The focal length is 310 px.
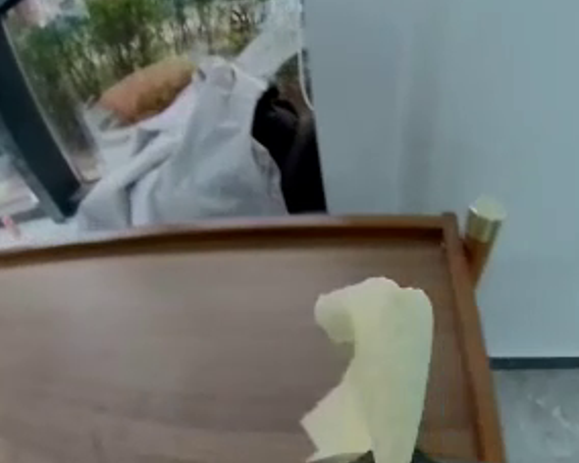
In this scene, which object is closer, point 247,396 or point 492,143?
point 247,396

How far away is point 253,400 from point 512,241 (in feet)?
1.475

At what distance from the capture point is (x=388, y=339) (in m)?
0.087

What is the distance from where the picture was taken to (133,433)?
175 mm

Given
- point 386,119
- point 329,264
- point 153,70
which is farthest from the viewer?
point 153,70

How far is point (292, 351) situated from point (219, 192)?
0.310 m

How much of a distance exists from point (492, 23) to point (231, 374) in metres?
0.381

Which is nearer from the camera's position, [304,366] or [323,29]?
[304,366]

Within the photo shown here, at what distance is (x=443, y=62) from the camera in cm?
28.5

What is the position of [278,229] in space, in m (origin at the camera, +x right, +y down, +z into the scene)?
(-0.009, -0.002, 0.251)

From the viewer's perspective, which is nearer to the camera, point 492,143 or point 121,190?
point 492,143

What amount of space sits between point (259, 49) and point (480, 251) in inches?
30.47

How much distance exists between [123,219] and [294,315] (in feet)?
1.903

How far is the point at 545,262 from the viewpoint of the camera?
404mm

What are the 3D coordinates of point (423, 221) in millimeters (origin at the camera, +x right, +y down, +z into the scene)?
(98, -11, 218)

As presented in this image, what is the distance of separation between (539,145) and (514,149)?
3.2 cm

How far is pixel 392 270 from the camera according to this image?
0.206m

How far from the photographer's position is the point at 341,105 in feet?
1.111

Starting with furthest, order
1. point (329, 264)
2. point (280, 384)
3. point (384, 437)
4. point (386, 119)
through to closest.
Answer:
point (386, 119)
point (329, 264)
point (280, 384)
point (384, 437)

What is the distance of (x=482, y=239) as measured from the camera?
174 mm

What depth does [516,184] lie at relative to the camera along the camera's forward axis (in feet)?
1.126

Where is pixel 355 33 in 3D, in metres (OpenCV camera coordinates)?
(0.053, -0.197, 0.288)

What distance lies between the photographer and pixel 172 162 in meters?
0.462
